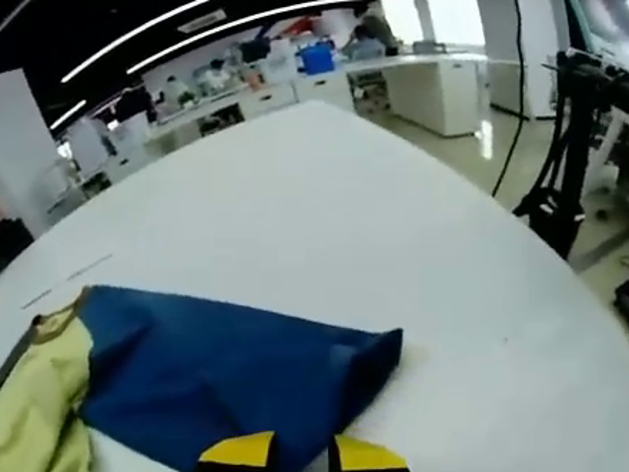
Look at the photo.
**what depth is the spot at (116, 140) at
Use inches. Answer in JSON.**
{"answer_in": 79}

**what depth is the spot at (204, 260) at
Use inches. Answer in JSON.**
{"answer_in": 11}

**what depth is the spot at (405, 149) at
Use inches. Answer in JSON.**
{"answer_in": 15}

